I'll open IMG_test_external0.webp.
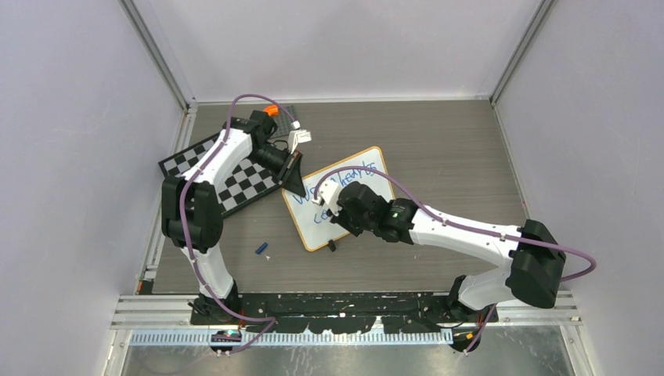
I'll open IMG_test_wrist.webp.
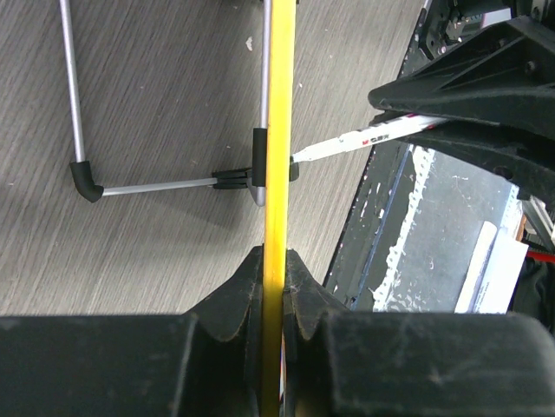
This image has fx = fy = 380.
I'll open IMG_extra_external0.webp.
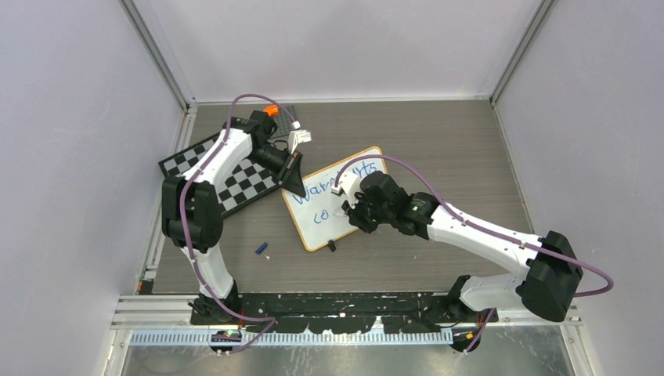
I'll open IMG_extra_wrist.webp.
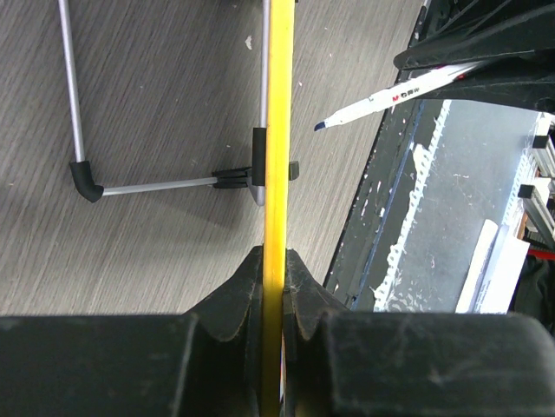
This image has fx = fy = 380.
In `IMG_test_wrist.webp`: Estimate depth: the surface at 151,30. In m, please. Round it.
It's roughly 0.24m from the lens.
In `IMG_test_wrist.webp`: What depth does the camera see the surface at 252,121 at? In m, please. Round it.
Depth: 0.31m.
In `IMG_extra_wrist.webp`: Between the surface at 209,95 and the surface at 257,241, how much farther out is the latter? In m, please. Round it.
0.05m more distance.
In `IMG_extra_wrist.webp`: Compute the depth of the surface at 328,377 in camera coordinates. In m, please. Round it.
It's roughly 0.03m from the lens.
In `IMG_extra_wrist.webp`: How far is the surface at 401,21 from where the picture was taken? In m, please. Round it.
0.42m, roughly.
